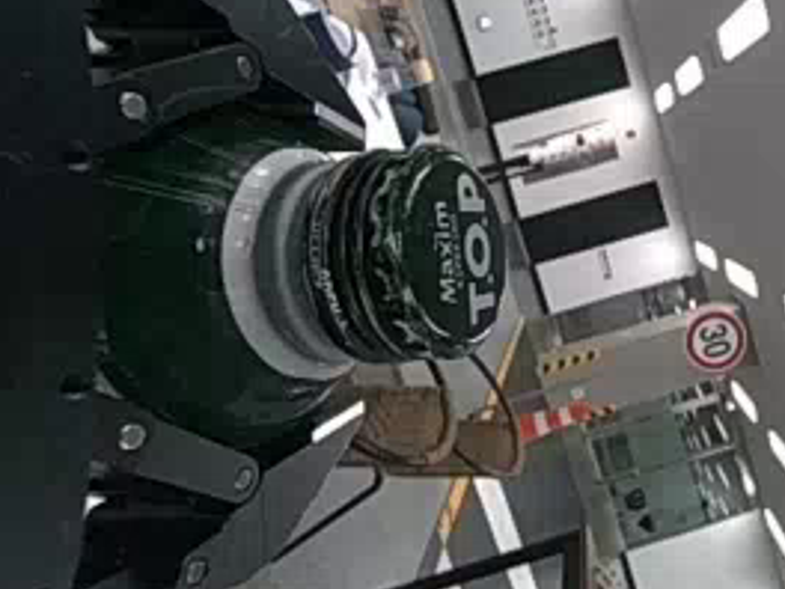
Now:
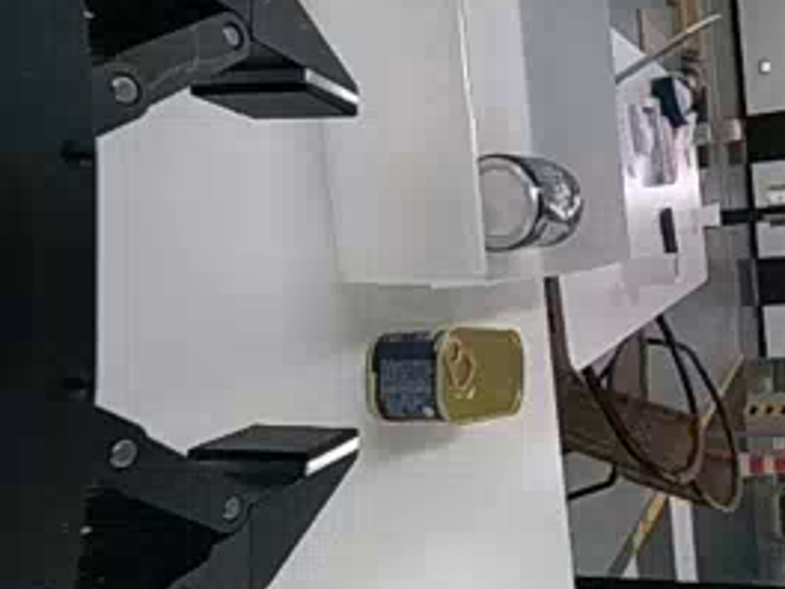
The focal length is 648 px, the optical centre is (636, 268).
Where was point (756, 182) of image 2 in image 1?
[501, 144]
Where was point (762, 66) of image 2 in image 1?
[482, 22]
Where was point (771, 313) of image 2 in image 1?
[544, 270]
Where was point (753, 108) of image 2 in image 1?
[481, 67]
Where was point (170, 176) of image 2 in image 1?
out of view
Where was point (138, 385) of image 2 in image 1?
out of view
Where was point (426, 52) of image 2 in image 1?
out of view
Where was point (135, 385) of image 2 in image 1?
out of view
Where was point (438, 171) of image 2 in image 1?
out of view
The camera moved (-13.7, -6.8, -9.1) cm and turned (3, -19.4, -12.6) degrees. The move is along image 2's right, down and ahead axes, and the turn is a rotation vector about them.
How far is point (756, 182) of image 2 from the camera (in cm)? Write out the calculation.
Same point in image 1: (501, 144)
Lens distortion: small
With the camera's turn undone = (501, 144) rotated by (-3, 19.4, 12.6) degrees = (748, 178)
Disparity in x = 748 - 756 = -8 px, too small to triangulate
Estimated depth ≈ 793.9 cm
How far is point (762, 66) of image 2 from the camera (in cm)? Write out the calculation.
Same point in image 1: (482, 22)
Lens distortion: small
With the camera's turn undone = (482, 22) rotated by (-3, 19.4, 12.6) degrees = (756, 59)
Disparity in y = 59 - 66 = -7 px, too small to triangulate
Estimated depth ≈ 775.7 cm
